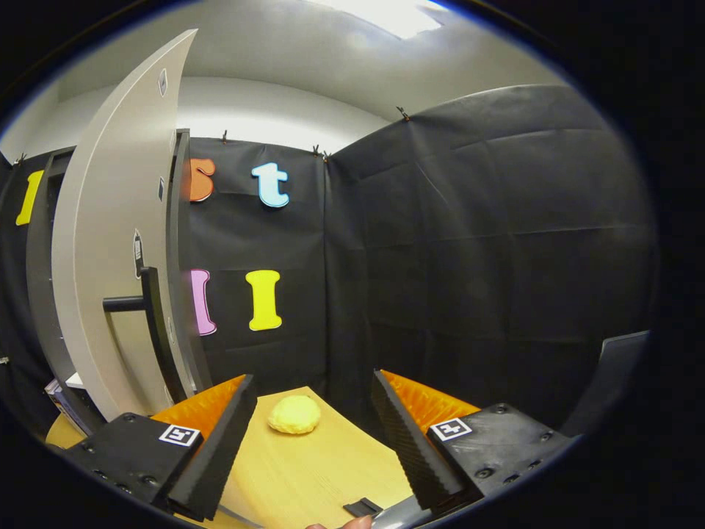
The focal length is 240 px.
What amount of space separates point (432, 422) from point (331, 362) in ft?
3.73

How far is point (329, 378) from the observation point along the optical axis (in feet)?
3.62

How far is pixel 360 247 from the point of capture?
3.217 feet

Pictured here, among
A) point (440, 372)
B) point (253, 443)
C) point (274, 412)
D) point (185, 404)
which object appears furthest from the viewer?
point (440, 372)

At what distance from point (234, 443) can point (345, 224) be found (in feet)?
3.39

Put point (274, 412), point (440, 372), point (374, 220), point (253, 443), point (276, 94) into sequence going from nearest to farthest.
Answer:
point (253, 443) < point (274, 412) < point (440, 372) < point (374, 220) < point (276, 94)

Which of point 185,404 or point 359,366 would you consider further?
point 359,366

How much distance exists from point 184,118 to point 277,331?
4.170ft

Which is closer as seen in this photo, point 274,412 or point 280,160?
point 274,412

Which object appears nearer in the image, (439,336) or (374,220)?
(439,336)

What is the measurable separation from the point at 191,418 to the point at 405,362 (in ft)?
2.73

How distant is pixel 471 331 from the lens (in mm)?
622

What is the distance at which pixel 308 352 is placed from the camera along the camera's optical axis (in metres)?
1.07

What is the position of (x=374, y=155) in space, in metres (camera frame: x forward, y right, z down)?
(0.912, 0.111, -0.526)

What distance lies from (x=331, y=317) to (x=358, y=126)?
5.371 ft

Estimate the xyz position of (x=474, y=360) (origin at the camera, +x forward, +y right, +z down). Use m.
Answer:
(0.597, 0.388, 0.318)

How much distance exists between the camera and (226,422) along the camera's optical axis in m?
0.07

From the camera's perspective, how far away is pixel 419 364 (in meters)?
0.74

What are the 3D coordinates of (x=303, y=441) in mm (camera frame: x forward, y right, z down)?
(468, -104, 557)

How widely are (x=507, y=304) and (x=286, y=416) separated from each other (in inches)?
27.75

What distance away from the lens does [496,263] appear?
1.902 feet

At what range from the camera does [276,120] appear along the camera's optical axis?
1095 mm

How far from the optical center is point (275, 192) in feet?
3.34
